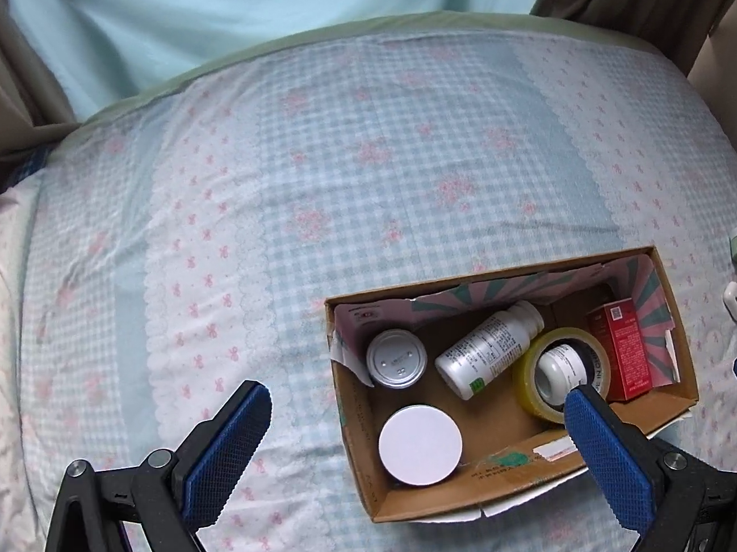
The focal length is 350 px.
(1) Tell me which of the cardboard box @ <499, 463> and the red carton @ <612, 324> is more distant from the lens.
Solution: red carton
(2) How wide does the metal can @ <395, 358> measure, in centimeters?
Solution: 5.3
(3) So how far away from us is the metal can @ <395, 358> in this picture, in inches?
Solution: 11.8
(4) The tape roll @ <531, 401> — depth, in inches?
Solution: 11.8
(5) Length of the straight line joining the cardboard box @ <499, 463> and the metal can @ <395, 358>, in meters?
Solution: 0.132
